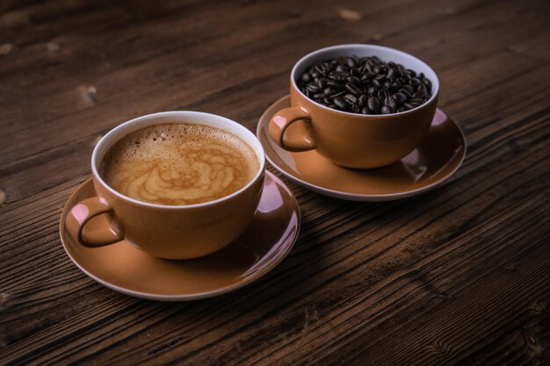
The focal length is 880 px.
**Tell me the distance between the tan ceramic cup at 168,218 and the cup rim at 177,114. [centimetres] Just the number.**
9.9

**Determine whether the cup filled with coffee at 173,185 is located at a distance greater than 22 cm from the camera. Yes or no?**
yes

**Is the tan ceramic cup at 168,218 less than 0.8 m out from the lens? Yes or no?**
yes

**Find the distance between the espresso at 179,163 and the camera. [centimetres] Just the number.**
54.4

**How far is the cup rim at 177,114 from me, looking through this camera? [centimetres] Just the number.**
56.6

